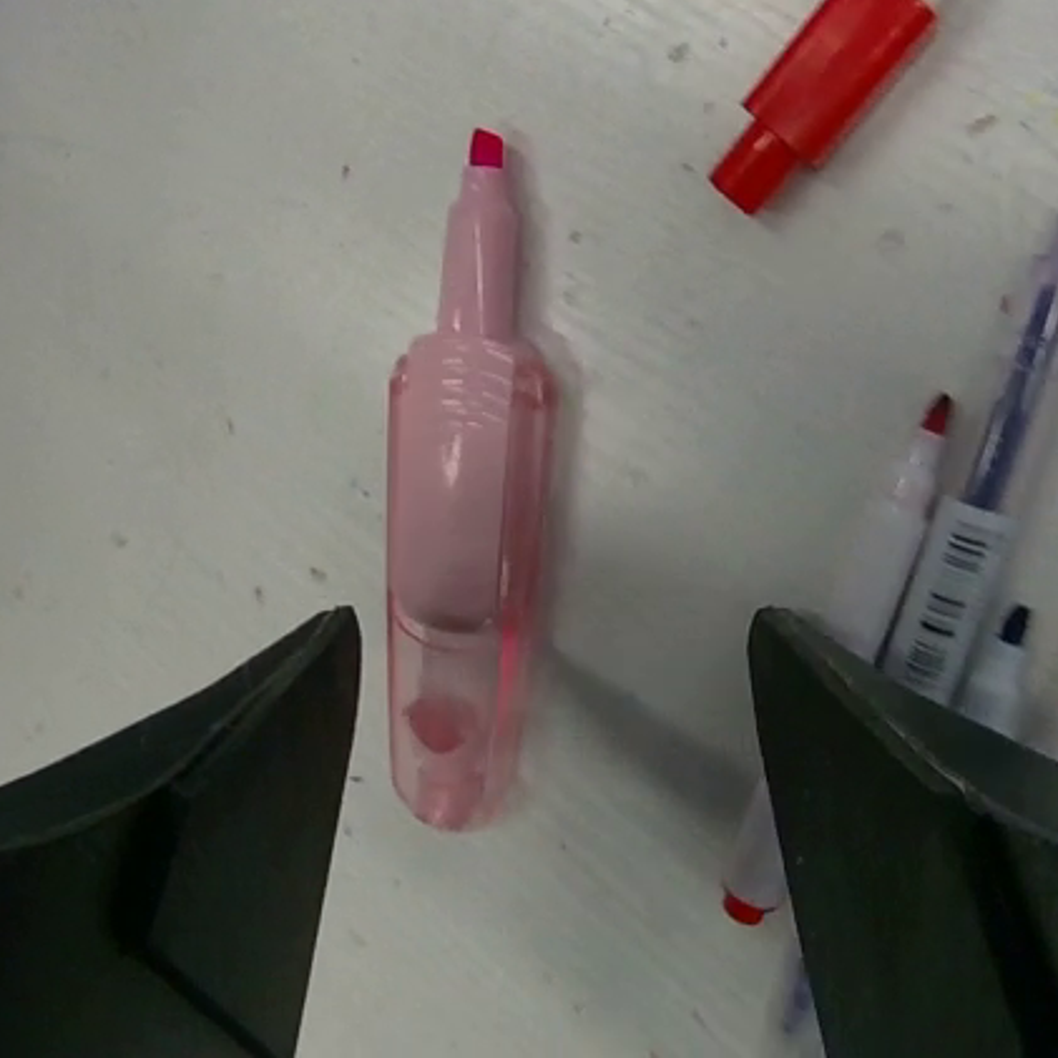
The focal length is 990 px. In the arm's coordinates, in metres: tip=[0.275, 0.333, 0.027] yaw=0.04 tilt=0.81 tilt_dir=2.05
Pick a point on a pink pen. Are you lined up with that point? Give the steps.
Pink pen: at (473, 390)
Going straight down, the gripper lands at: (595, 563)
Offset right in the image ≈ -0.017 m
Offset up in the image ≈ 0.029 m
Image right, in the arm's axes = (cos(yaw), sin(yaw)) = (cos(0.04), sin(0.04)) = (0.999, 0.040)
Image up, in the arm's axes = (-sin(yaw), cos(yaw)) = (-0.040, 0.999)
Move = offset right * image right + offset up * image up = -0.017 * (0.999, 0.040) + 0.029 * (-0.040, 0.999) = (-0.018, 0.028) m
New position = tip + move = (0.275, 0.333) + (-0.018, 0.028) = (0.257, 0.361) m
Distance to move = sqrt((-0.018)^2 + 0.028^2) = 0.033 m
Lined up (within 0.02 m)? 0.033 >= 0.02, so no
